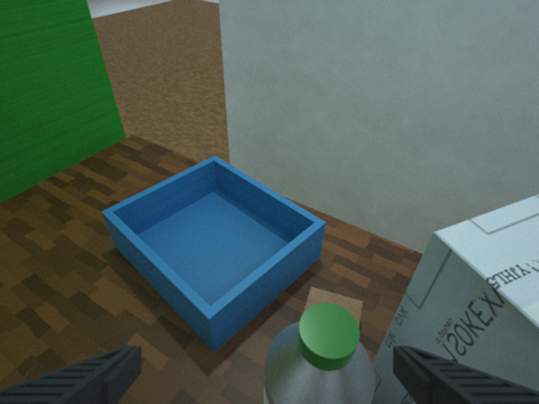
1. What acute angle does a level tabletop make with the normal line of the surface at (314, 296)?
90°
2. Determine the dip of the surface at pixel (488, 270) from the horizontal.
0°
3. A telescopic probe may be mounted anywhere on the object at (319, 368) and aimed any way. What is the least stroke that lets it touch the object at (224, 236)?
6.4 cm
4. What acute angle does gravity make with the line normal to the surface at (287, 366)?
57°
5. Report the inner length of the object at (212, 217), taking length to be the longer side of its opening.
16.6 cm
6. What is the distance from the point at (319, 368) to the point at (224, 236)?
25.9 cm
